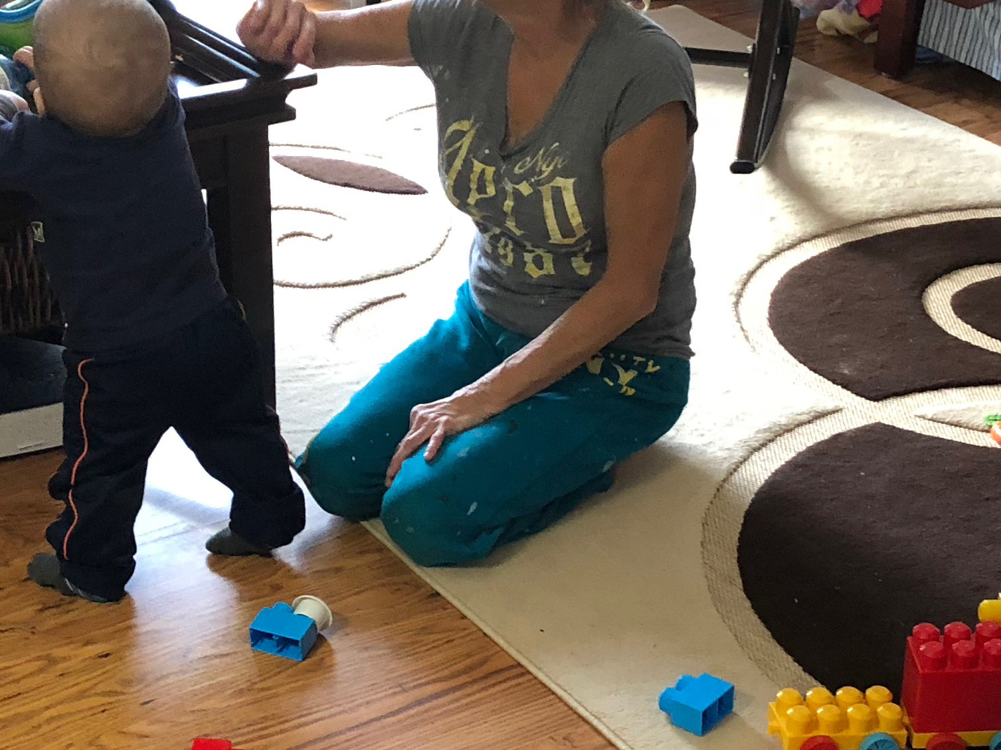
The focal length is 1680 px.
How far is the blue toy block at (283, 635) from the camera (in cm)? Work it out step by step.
Edges: (255, 617), (312, 648)
Physical size ≈ 6.7 cm
Size in pixels = √((312 - 255)² + (648 - 617)²) = 65 px
Distance from the camera = focal length × physical size / size in pixels = 1680 × 6.7 / 65 = 173.2 cm
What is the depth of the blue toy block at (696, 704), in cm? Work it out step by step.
Edges: (658, 704), (733, 704)
Physical size ≈ 7.5 cm
Size in pixels = 733 - 658 = 75 px
Distance from the camera = focal length × physical size / size in pixels = 1680 × 7.5 / 75 = 168.0 cm
